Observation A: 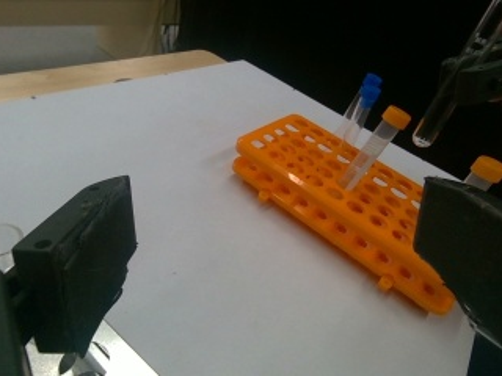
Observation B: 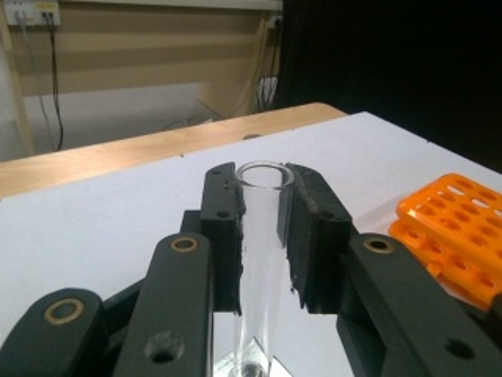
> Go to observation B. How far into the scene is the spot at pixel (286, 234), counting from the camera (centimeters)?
9.8
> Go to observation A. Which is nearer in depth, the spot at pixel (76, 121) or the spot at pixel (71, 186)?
spot at pixel (71, 186)
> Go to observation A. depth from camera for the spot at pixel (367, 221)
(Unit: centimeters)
29.8
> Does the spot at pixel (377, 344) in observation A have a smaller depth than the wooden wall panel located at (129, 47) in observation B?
yes
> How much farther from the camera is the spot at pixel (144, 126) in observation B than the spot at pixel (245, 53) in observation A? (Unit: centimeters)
46.8
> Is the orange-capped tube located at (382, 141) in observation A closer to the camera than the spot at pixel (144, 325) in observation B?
no
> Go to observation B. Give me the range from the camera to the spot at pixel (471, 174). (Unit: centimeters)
49.9
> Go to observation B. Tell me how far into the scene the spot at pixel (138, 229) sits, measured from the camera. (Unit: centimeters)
30.4
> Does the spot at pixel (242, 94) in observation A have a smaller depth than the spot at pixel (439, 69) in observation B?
yes
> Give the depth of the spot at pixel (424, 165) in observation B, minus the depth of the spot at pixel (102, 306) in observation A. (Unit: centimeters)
42.8
